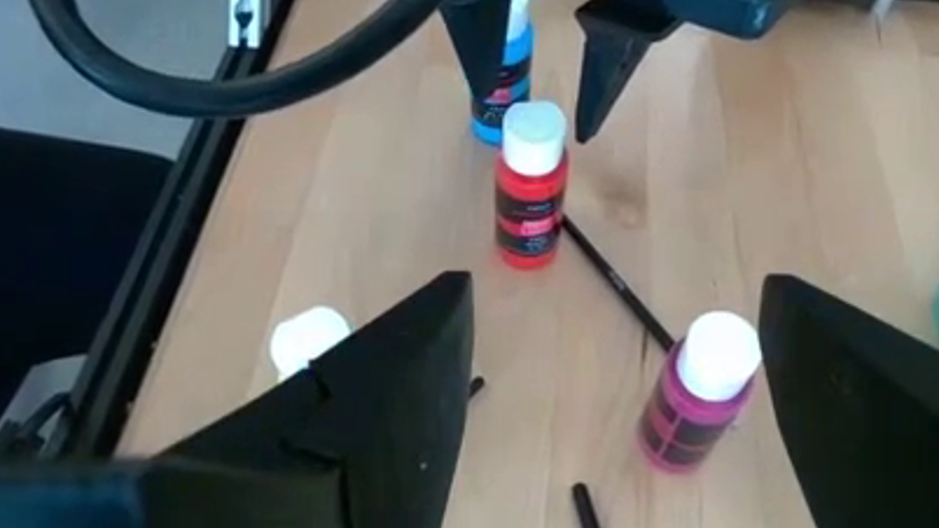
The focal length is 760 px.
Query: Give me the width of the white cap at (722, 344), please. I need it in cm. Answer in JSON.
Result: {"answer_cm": 2.5}
